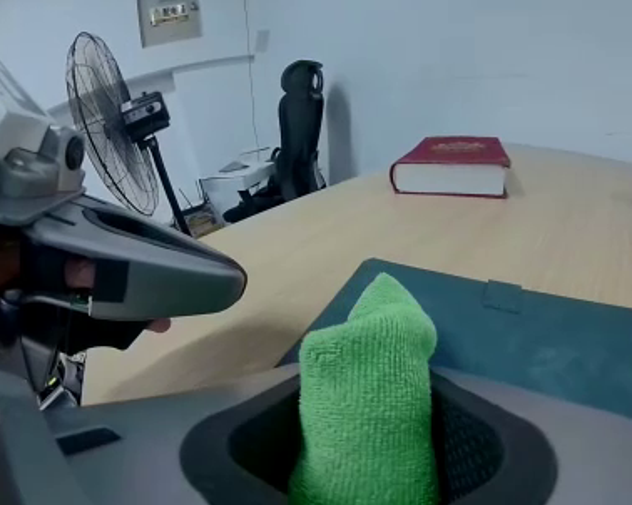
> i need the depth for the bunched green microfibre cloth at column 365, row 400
7.0 centimetres.
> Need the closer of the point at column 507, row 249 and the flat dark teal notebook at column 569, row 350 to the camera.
The flat dark teal notebook at column 569, row 350.
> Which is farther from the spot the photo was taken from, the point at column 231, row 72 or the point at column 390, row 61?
The point at column 231, row 72.
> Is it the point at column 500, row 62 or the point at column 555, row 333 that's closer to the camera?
The point at column 555, row 333.
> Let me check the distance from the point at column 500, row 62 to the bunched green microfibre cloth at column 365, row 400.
101.1 centimetres.
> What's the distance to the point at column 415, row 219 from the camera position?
28.8 centimetres.
